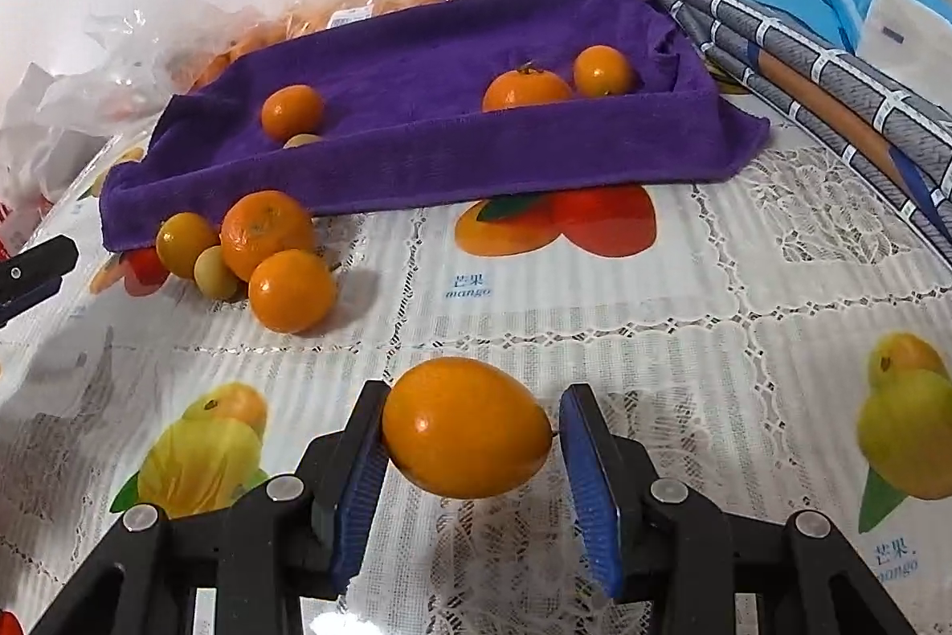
Going sideways from the left border of the picture to the oval orange fruit at (465, 428), would the path cross the small yellow fruit at (215, 280)'s horizontal position?
yes
Going sideways from the left border of the picture to the small yellow fruit at (215, 280), would the path cross the oval orange fruit at (465, 428)'s horizontal position?
no
Judging sizes from this photo as if everything were the same distance away, would you underestimate or overestimate the size of the oval orange fruit at (465, 428) relative to the small yellow fruit at (215, 280)?
overestimate
